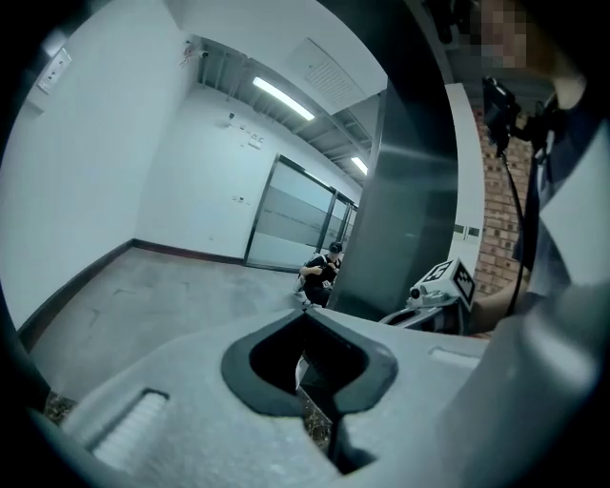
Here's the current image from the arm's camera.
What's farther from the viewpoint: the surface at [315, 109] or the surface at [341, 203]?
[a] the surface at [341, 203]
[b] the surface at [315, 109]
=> [a]
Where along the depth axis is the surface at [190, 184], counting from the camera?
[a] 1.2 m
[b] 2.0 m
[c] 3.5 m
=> [b]
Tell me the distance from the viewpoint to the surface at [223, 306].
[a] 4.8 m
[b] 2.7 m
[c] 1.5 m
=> [c]
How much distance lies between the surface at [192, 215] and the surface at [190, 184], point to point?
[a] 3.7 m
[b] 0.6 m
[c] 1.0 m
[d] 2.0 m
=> [b]
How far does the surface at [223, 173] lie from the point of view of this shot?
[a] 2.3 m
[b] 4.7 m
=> [a]
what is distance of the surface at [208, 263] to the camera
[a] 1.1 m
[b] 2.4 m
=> [b]
